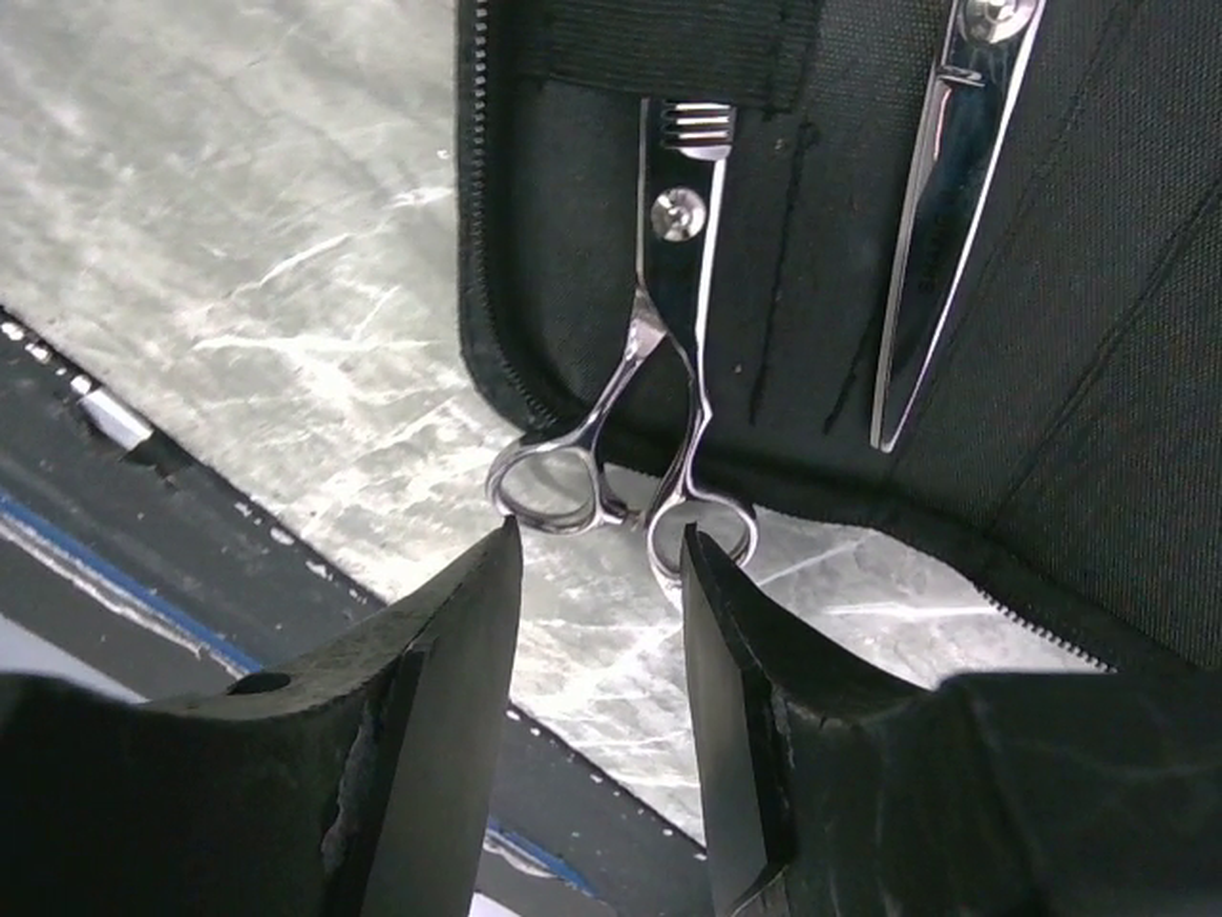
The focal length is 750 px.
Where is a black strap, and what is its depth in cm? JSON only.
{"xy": [736, 52], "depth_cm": 10.6}
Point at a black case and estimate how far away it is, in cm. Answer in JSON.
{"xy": [1054, 467], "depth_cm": 14.5}
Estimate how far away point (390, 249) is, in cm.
13.7
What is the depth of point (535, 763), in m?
0.251
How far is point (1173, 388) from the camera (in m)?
0.130
